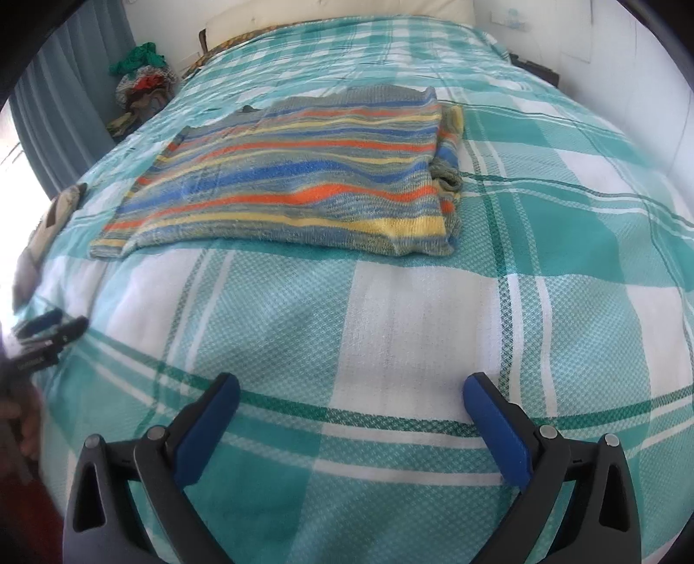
From the viewpoint of this photo, the spot at pixel (448,102) is ten inches away.
The distance between the lens and the spot at pixel (373,205) is five inches.
The distance from the camera to the spot at pixel (516,195) is six inches.
Of the spot at pixel (486,441) and the spot at pixel (319,137), the one sitting further away is the spot at pixel (319,137).
The spot at pixel (486,441) lies at a distance from the spot at pixel (373,205) of about five inches.
The distance between the camera and the spot at pixel (141,430) comes out to four inches.
